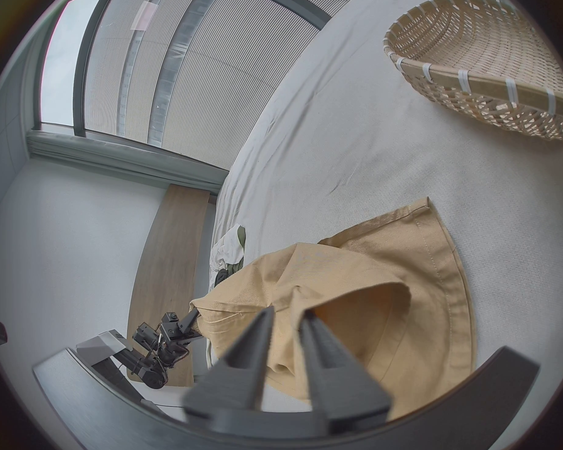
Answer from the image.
Determine whether the surface at (255,211) is located at a distance greater than 130 cm from the camera. (Y/N)

N

Relative to the camera, is the surface at (377,168) nearer than the surface at (302,129)? (Y/N)

Y

which one closer to camera, the surface at (408,313) or the surface at (173,228)?

The surface at (408,313)

